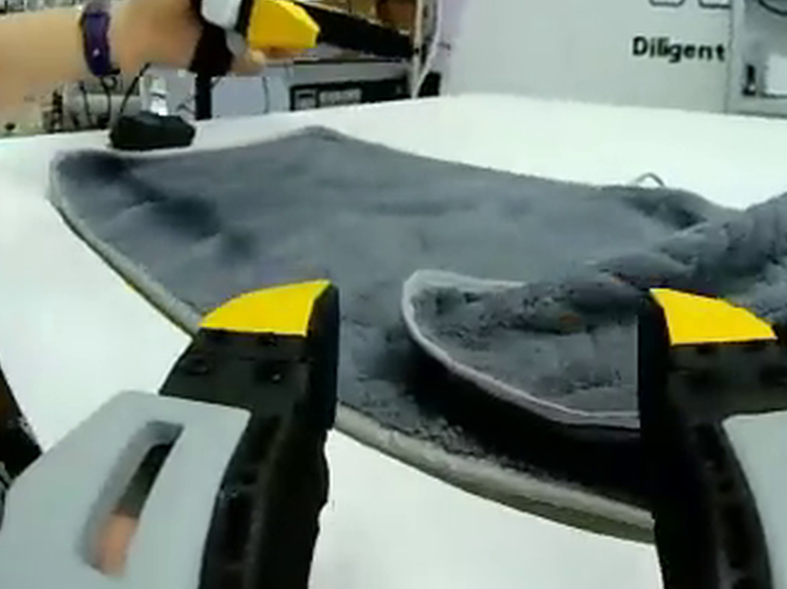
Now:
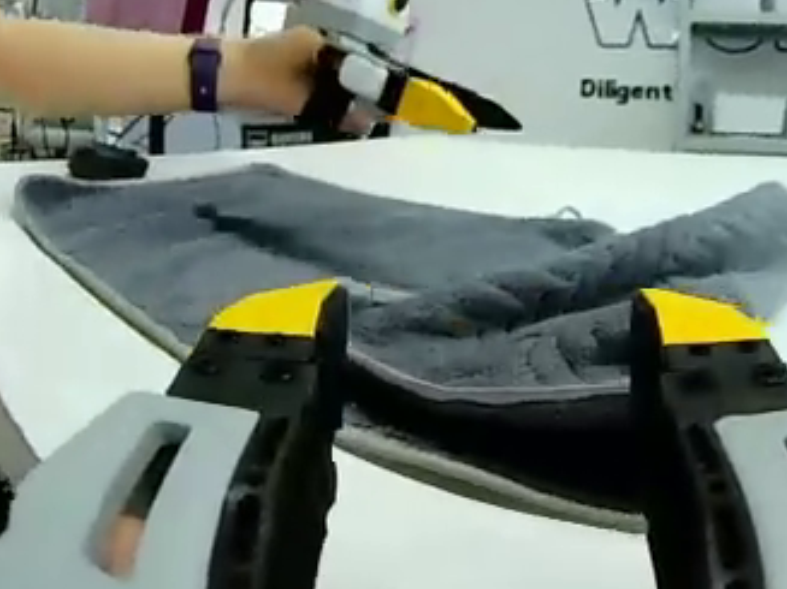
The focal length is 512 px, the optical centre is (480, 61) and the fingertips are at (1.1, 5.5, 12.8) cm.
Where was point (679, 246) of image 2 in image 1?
out of view
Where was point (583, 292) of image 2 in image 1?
[699, 276]
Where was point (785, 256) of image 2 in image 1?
out of view
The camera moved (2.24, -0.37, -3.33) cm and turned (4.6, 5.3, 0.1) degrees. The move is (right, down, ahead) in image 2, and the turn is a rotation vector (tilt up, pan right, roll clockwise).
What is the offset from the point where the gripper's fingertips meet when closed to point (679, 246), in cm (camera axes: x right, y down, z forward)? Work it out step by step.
Match in image 1: out of view, so can't triangulate
Depth by eye: about 25.1 cm
Right of the camera: about 10.9 cm
Down from the camera: about 10.1 cm
From the fingertips = (right, down, depth) - fingertips = (10.9, 10.1, 25.1) - (1.1, 5.5, 12.8) = (9.8, 4.6, 12.3) cm
If I closed now, would that point be between the fingertips? no
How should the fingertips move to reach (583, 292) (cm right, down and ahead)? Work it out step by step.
Match in image 1: (699, 276)
Lens distortion: too large to triangulate
Depth by eye: about 22.5 cm
Right of the camera: about 5.0 cm
Down from the camera: about 11.1 cm
From the fingertips = (right, down, depth) - fingertips = (5.0, 11.1, 22.5) - (1.1, 5.5, 12.8) = (3.9, 5.6, 9.7) cm
If I closed now, would that point be between the fingertips? no
